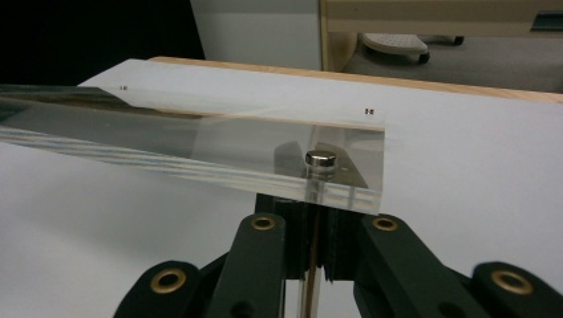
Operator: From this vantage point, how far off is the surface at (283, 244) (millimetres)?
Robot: around 65 millimetres
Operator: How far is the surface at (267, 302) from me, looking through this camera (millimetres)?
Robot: around 48 millimetres
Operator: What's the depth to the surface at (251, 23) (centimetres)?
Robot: around 139.7 centimetres
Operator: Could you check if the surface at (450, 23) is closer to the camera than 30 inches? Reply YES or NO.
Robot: NO
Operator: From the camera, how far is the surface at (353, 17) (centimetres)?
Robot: around 126.5 centimetres
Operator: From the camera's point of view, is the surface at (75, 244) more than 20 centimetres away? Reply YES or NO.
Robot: YES
